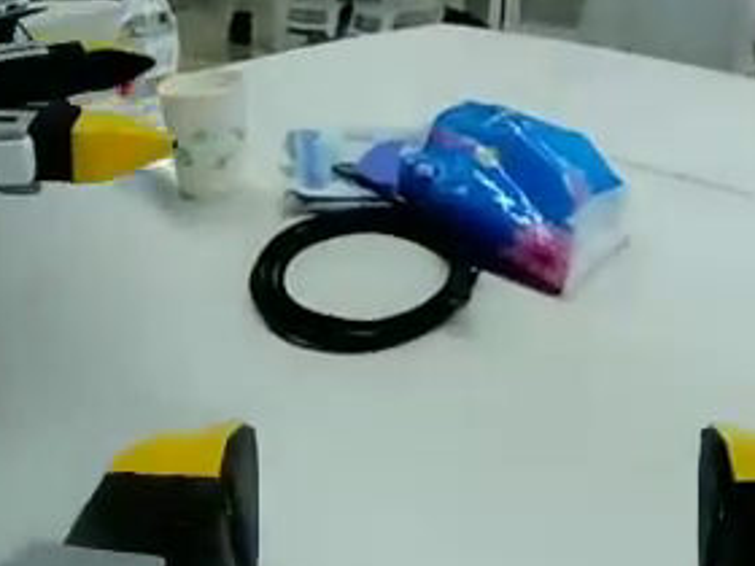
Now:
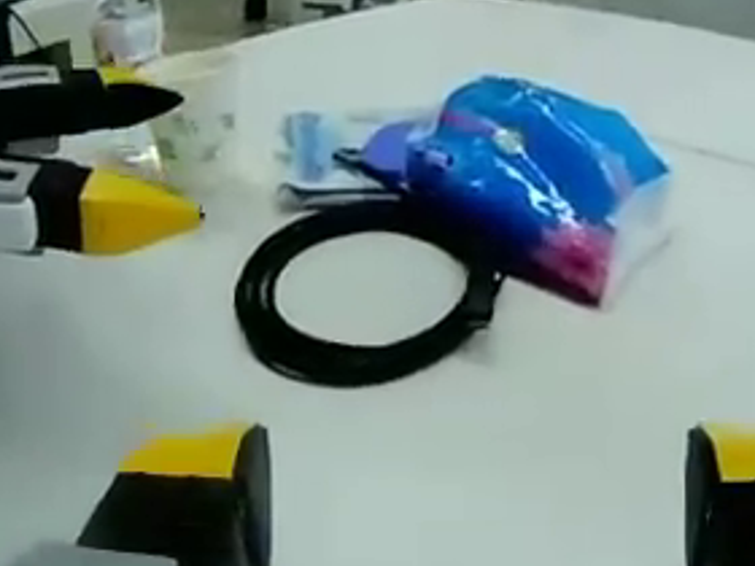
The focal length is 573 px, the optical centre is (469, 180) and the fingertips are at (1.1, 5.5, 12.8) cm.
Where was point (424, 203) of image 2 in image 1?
[414, 210]
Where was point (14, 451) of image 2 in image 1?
[24, 427]
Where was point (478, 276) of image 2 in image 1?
[458, 269]
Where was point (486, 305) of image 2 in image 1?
[464, 291]
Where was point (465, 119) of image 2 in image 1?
[449, 138]
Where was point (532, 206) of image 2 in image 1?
[505, 212]
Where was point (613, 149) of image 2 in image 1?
[575, 164]
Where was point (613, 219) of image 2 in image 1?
[572, 221]
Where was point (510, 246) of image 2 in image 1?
[486, 246]
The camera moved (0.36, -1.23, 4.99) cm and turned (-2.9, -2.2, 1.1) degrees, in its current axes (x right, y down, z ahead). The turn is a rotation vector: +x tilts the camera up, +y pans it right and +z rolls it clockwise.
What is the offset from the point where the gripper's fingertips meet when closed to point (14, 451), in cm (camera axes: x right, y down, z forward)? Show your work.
In image 1: (24, 427)
Lens distortion: too large to triangulate
Estimated depth ≈ 15.5 cm
Right of the camera ≈ -18.2 cm
Down from the camera ≈ 10.9 cm
Offset = (right, down, depth) - fingertips = (-18.2, 10.9, 15.5) - (1.1, 5.5, 12.8) = (-19.3, 5.4, 2.7) cm
Between the fingers? no
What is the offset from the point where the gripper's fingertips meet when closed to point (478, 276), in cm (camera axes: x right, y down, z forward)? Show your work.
In image 1: (458, 269)
Lens distortion: small
Corrected for the turn = (458, 269) rotated by (2.9, 2.2, -1.1) degrees = (481, 239)
Disparity in y = 239 - 276 = -37 px
Pixels from centre = 239 - 180 = 59 px
Depth = (focal length * move down - pixels from centre * move ahead) / disparity = (573 * (-1.23) - 59 * 4.99) / (-37) = (-704.79 - 294.41) / (-37) = -999.2 / (-37) = 27.0 cm
Right of the camera = (x - centre x) * depth / focal length = (478 - 469) * 27.0 / 573 = 0.4 cm
Down from the camera = (y - centre y) * depth / focal length = (276 - 180) * 27.0 / 573 = 4.5 cm
Offset = (right, down, depth) - fingertips = (0.4, 4.5, 27.0) - (1.1, 5.5, 12.8) = (-0.7, -1.0, 14.2) cm
Between the fingers? no
